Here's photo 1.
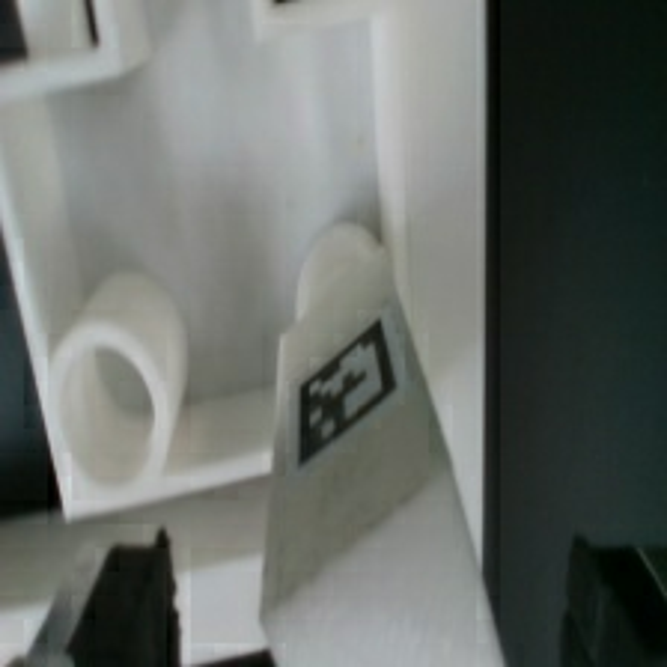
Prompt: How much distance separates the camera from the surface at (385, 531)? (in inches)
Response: Around 2.7 in.

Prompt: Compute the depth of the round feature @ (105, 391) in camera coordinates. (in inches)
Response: Around 6.1 in.

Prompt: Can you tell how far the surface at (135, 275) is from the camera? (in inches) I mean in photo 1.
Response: Around 5.8 in.

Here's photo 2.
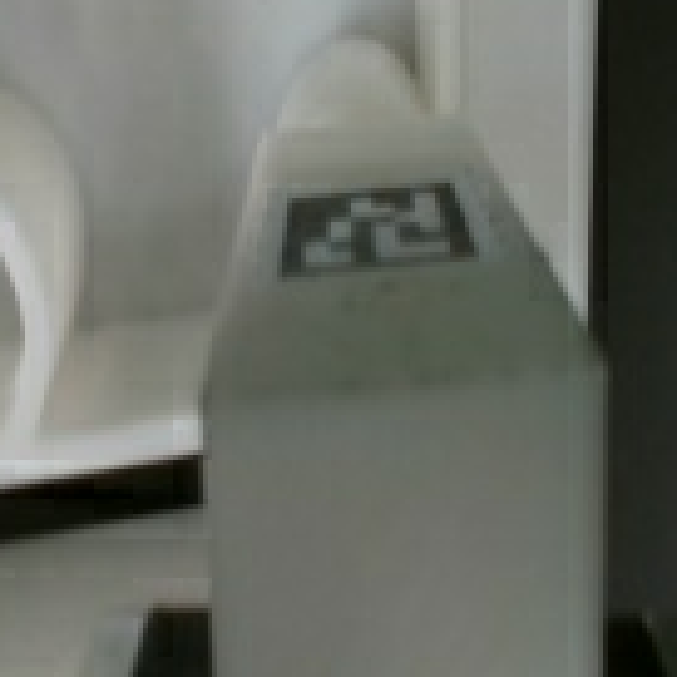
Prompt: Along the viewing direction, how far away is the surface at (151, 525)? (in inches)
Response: Around 6.3 in.

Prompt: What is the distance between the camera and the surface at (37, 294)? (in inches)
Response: Around 5.1 in.

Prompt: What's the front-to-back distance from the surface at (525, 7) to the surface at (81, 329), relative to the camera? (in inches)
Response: Around 1.5 in.

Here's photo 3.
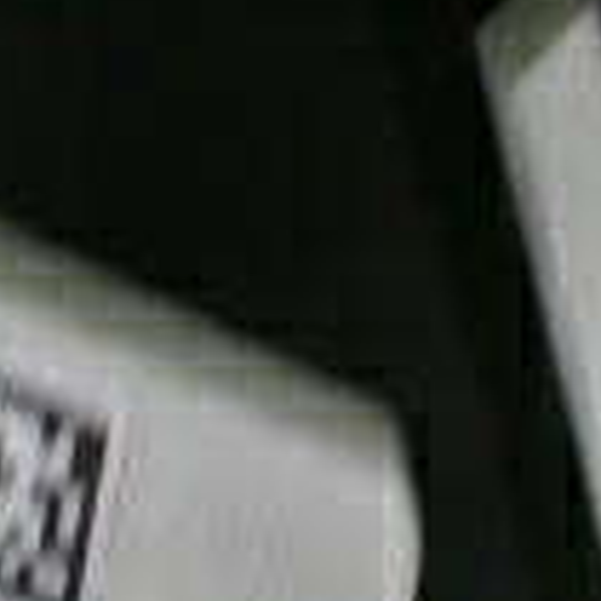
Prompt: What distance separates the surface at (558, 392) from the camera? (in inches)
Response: Around 10.1 in.

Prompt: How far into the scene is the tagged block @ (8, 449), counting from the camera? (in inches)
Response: Around 5.7 in.

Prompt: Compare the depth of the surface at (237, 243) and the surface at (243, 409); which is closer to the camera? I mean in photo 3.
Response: The surface at (243, 409).

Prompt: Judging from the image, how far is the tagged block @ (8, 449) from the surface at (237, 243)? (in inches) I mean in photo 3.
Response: Around 3.8 in.

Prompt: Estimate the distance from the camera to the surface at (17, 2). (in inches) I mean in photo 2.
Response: Around 5.5 in.

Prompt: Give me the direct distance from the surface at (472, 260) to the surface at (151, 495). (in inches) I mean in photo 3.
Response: Around 4.8 in.

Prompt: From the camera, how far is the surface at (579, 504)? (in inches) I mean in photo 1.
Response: Around 7.3 in.

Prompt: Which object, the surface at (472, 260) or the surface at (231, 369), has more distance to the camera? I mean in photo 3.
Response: The surface at (472, 260).

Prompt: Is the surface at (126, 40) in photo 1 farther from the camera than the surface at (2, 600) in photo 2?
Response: Nope.

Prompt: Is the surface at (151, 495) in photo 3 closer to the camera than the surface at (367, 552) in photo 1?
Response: Nope.

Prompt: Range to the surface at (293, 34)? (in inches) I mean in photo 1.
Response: Around 5.4 in.

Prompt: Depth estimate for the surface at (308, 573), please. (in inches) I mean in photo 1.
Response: Around 2.8 in.

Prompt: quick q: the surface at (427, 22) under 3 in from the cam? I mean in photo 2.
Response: Nope.

